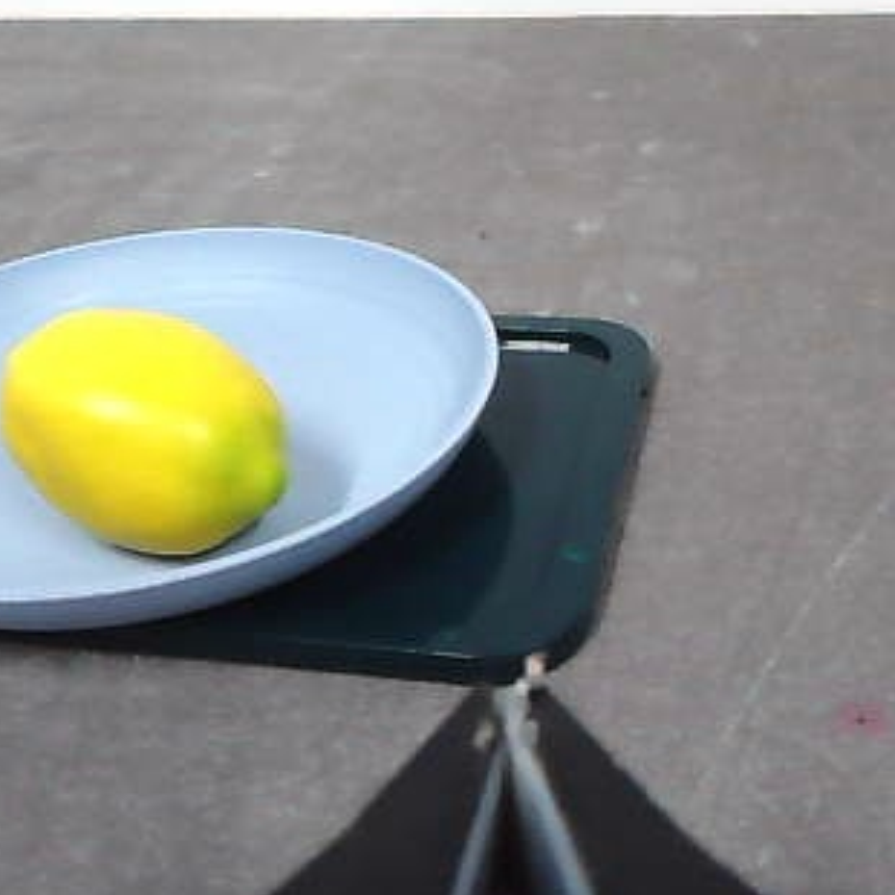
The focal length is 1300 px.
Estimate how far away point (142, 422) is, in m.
0.307
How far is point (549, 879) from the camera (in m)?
0.100
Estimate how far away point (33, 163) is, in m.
0.595
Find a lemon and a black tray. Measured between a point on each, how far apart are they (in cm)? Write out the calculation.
Lemon: pixel (142, 425), depth ≈ 30.7 cm
Black tray: pixel (489, 578), depth ≈ 32.2 cm
Offset in the image plane ≈ 9.0 cm
Depth offset = 32.2 − 30.7 = 1.5 cm
Distance = √(offset in the image plane² + depth offset²) = √(9.0² + 1.5²) = 9.1 cm
